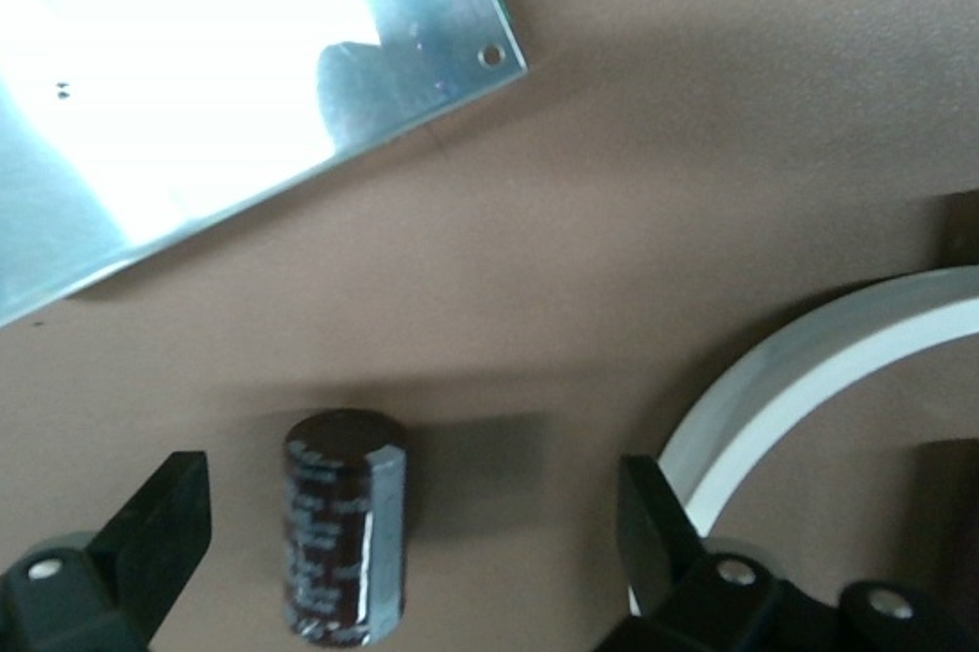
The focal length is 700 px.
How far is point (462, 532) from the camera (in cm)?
18.2
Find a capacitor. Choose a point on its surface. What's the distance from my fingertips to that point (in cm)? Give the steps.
Where the fingertips would meet: pixel (413, 492), depth ≈ 16.4 cm
Capacitor: pixel (344, 527), depth ≈ 15.1 cm
Ahead = object depth - fingertip depth = 15.1 - 16.4 = -1.3 cm
Right of the fingertips ≈ -1.4 cm
Down from the fingertips ≈ 0.3 cm
Total distance = sqrt(ahead^2 + right^2 + down^2) = sqrt((-1.3)^2 + (-1.4)^2 + 0.3^2) = 1.9 cm
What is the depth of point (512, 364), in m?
0.172
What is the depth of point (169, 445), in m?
0.182
